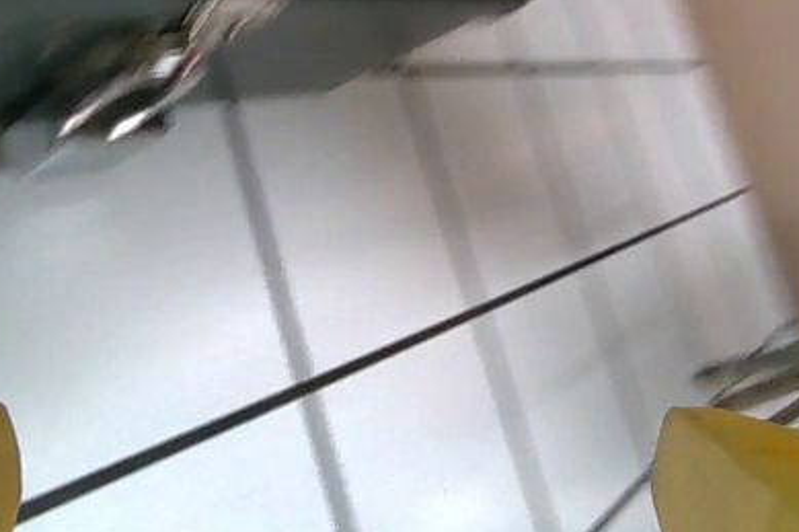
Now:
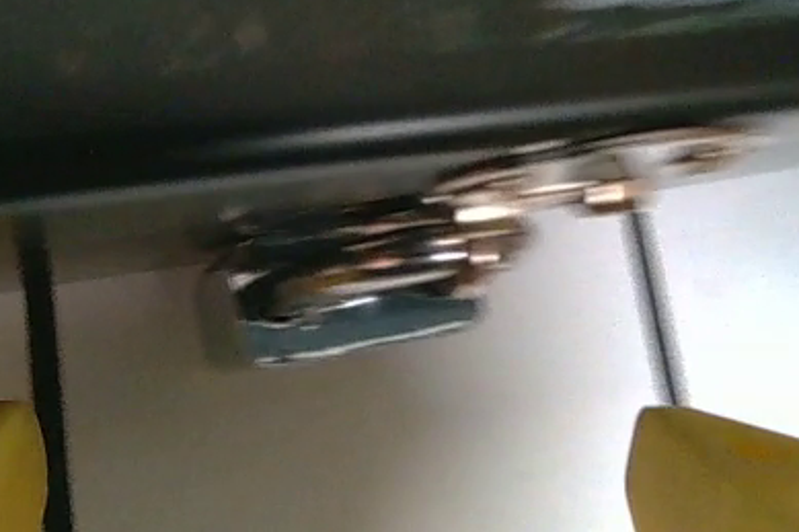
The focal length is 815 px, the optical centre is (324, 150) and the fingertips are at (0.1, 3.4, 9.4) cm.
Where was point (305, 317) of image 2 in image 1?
[76, 133]
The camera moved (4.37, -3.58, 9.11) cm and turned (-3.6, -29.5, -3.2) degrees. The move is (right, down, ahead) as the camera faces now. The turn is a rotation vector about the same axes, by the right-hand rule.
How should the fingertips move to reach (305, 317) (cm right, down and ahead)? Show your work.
In image 1: (76, 133)
Lens distortion: small
Corrected for the turn = (76, 133) rotated by (3.6, 29.5, 3.2) degrees = (508, 80)
Disparity in y = 80 - 317 = -237 px
Pixels from centre = 80 - 150 = -70 px
Depth = (focal length × move down - pixels from centre × move ahead) / disparity = (815 × (-3.58) - (-70) × 9.11) / (-237) = (-2917.7 - (-637.7)) / (-237) = -2280 / (-237) = 9.6 cm
Right of the camera = (x - centre x) × depth / focal length = (305 - 324) × 9.6 / 815 = -0.2 cm
Down from the camera = (y - centre y) × depth / focal length = (317 - 150) × 9.6 / 815 = 2.0 cm
Offset = (right, down, depth) - fingertips = (-0.2, 2.0, 9.6) - (0.1, 3.4, 9.4) = (-0.3, -1.4, 0.2) cm
Is that point where the fingertips would close? maybe
